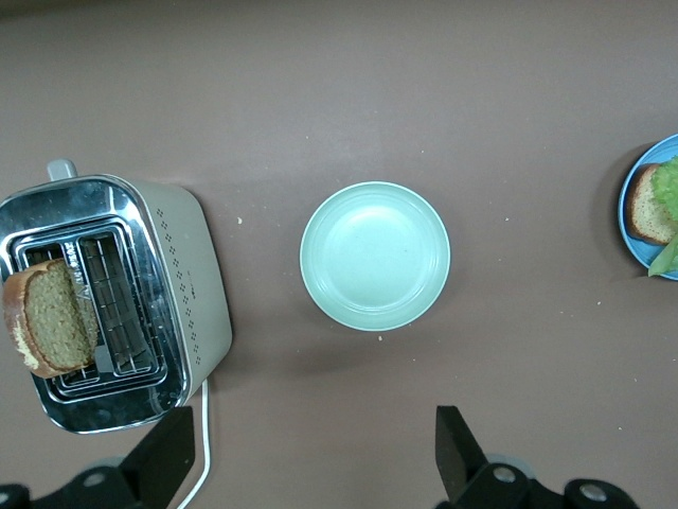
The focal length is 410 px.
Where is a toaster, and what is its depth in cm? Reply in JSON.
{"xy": [132, 241], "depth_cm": 38.0}
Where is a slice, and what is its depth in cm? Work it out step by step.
Pixel: (48, 320)
Endpoints: (31, 266), (69, 371)
Span in pixels = sqrt((69 - 31)^2 + (371 - 266)^2) = 112 px
Actual span ≈ 10.1 cm
Depth = focal length * actual span / span in pixels = 410 * 10.1 / 112 = 37.0 cm
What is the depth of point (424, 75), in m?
0.539
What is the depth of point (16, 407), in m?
0.589
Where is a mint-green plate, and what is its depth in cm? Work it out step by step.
Pixel: (375, 255)
Endpoints: (322, 309), (427, 203)
Span in pixels = sqrt((427 - 322)^2 + (309 - 203)^2) = 149 px
Actual span ≈ 19.8 cm
Depth = focal length * actual span / span in pixels = 410 * 19.8 / 149 = 54.5 cm
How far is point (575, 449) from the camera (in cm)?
59.7
